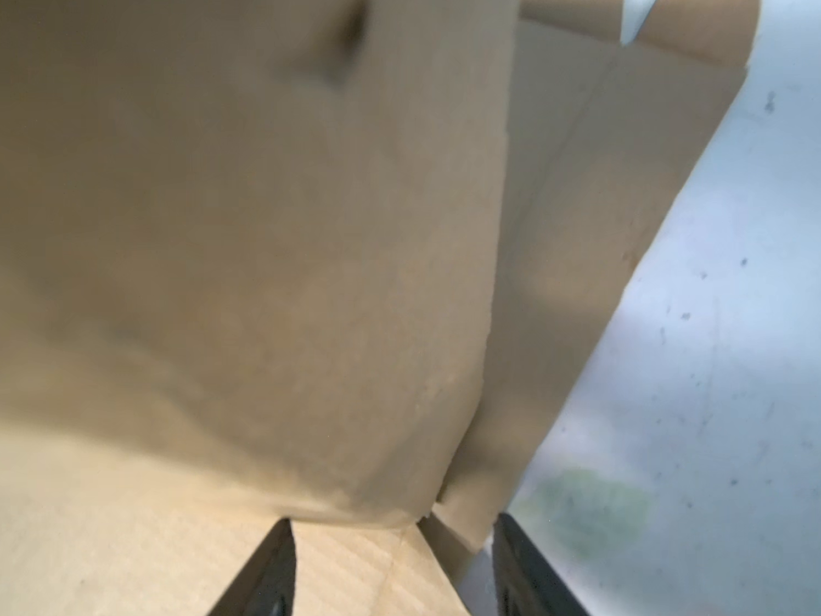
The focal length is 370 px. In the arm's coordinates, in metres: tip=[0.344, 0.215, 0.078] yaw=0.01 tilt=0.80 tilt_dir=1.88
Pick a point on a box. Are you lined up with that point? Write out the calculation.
Box: at (121, 563)
Spot straight below the gripper: (429, 499)
Gap right in the image ≈ -0.155 m
Gap up in the image ≈ -0.032 m
Image right, in the arm's axes = (cos(yaw), sin(yaw)) = (cos(0.01), sin(0.01)) = (1.000, 0.010)
Image up, in the arm's axes = (-sin(yaw), cos(yaw)) = (-0.010, 1.000)
Move = gap right · image right + gap up · image up = -0.155 · (1.000, 0.010) + (-0.032) · (-0.010, 1.000) = (-0.155, -0.034) m
New position = tip + move = (0.344, 0.215) + (-0.155, -0.034) = (0.189, 0.181) m
Length of the move = √((-0.155)² + (-0.034)²) = 0.159 m
Lined up (within 0.02 m)? 0.159 ≥ 0.02, so no
